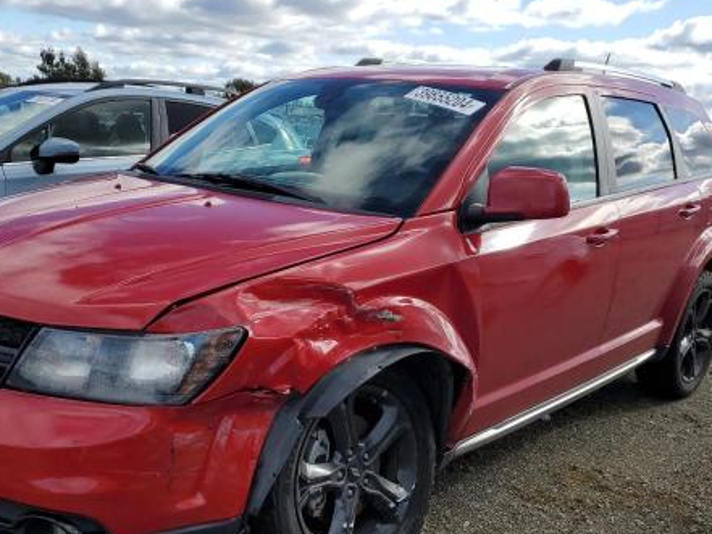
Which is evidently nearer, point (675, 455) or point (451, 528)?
point (451, 528)

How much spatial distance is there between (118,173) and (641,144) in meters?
2.46

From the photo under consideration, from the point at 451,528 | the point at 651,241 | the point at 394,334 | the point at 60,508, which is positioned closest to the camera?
the point at 60,508

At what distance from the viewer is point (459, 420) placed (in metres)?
2.96

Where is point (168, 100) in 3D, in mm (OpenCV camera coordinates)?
(-1387, -1229, 6282)

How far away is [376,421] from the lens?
2676mm

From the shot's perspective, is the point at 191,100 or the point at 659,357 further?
the point at 191,100

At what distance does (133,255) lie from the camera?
2300 mm

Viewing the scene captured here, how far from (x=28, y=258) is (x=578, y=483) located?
2494 mm

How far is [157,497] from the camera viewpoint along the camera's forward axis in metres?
2.05

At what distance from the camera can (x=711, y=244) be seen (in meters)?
4.70

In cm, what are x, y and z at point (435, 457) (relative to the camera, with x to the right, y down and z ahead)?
(27, 64, 286)

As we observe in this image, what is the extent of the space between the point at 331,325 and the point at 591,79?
7.00ft

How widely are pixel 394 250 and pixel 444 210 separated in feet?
1.03

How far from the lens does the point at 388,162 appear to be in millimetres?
3040

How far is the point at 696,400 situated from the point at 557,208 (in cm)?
270

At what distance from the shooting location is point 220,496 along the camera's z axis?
213 cm

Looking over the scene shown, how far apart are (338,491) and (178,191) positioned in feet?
4.05

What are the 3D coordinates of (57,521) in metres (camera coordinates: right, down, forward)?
(-0.74, 0.63, 2.04)

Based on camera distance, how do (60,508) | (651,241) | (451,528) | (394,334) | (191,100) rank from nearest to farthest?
(60,508) → (394,334) → (451,528) → (651,241) → (191,100)

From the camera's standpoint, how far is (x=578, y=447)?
4.07 metres

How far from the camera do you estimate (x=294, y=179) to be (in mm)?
3080
